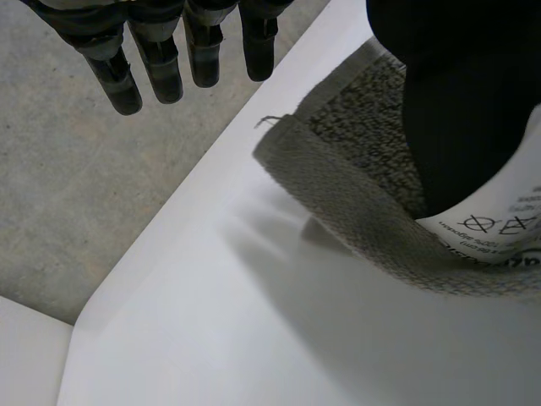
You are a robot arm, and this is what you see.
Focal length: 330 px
1. Work out how far the spot at pixel (27,327) is from the camera's viewpoint. Report lengths in cm. Answer in JSON.
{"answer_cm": 43.0}
2. Work out how far the spot at pixel (85,92) is from the camera's viewpoint. Report lengths in cm. Answer in JSON.
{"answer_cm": 44.8}
3. Work out how far the spot at pixel (103,91) is from the camera's viewpoint. Report lengths in cm. Answer in JSON.
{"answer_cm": 45.6}
